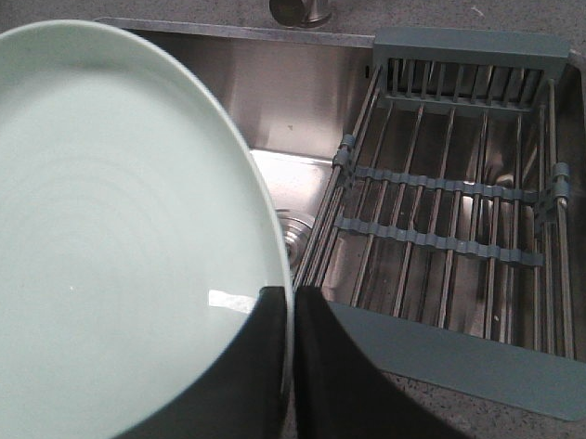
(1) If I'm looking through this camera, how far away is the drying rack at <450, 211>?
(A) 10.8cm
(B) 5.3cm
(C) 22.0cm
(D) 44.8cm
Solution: D
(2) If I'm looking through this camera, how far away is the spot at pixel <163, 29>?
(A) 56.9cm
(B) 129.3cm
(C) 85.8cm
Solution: A
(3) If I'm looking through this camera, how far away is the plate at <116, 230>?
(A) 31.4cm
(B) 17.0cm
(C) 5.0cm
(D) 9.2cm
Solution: B
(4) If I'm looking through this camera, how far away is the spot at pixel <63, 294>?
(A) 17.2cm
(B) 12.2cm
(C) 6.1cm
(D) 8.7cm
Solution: A
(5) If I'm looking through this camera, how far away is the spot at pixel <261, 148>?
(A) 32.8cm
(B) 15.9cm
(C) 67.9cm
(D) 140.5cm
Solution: C
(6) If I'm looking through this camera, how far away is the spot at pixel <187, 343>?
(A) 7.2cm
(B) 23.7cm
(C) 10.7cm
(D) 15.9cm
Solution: D
